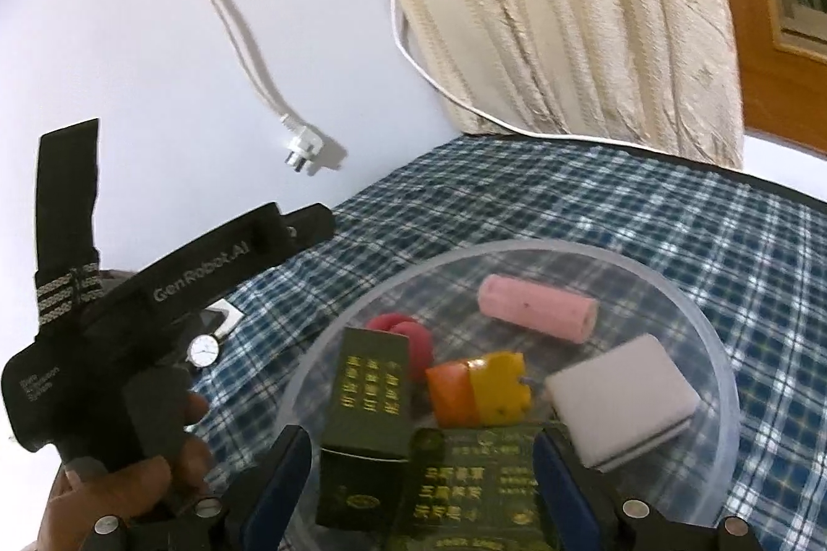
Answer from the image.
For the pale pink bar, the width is 2.6 centimetres.
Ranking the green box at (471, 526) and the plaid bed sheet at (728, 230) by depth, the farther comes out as the plaid bed sheet.
